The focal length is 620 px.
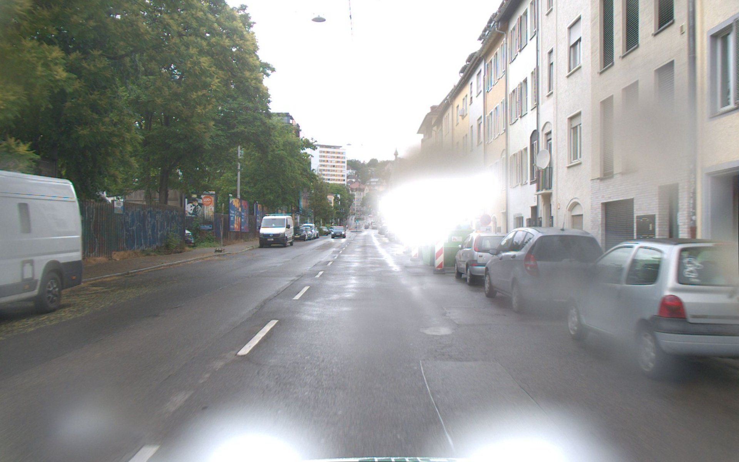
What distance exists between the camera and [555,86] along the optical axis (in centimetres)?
2529

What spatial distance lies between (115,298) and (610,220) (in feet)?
47.5

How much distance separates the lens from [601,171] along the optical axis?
20.0 m

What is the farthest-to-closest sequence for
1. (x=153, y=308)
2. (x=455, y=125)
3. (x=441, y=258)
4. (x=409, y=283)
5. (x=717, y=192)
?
(x=455, y=125) > (x=441, y=258) > (x=409, y=283) > (x=717, y=192) > (x=153, y=308)

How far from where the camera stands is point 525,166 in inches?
1234

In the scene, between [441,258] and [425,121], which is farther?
[425,121]

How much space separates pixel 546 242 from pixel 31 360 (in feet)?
27.5

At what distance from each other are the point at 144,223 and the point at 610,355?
25.6 metres

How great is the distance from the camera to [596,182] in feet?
67.0

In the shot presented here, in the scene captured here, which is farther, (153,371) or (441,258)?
(441,258)

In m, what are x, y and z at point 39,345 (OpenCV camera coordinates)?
(-4.47, 1.51, 8.27)

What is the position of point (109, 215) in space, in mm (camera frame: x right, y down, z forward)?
(-10832, -440, 25306)

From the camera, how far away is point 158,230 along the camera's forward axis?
3102 cm

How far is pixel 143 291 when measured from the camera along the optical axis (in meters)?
14.9

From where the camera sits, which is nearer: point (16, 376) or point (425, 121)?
point (16, 376)

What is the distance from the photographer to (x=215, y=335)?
9.04m

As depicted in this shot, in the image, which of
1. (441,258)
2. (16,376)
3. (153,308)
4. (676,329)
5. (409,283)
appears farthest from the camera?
(441,258)

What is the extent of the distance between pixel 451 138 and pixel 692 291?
4948 cm

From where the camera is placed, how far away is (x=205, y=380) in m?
6.34

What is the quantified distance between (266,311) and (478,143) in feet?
113

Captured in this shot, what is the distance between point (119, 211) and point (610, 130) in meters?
19.6

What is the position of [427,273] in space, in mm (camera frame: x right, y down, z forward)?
(1775, 1512, 21420)

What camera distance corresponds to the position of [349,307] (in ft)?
39.5
